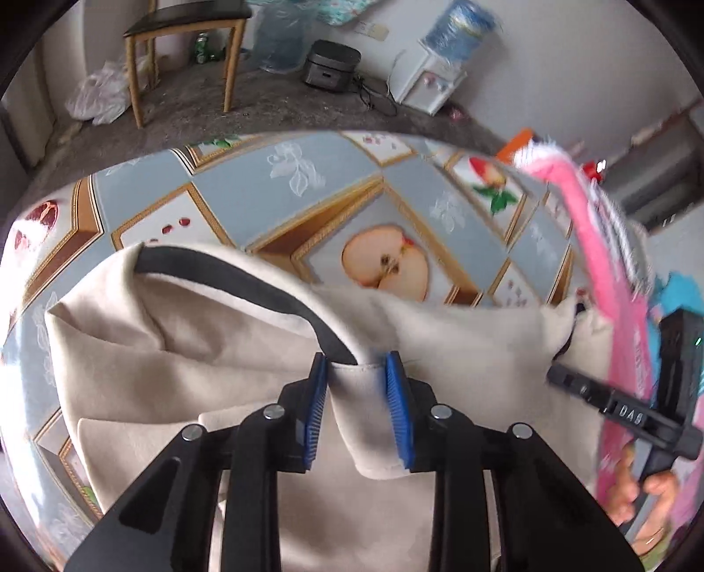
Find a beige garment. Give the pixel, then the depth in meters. (x=176, y=352), 0.11 meters
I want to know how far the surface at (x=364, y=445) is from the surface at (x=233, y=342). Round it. 0.08 meters
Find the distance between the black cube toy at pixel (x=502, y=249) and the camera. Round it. Can't see any black cube toy
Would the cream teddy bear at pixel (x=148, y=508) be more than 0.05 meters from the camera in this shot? No cream teddy bear in this image
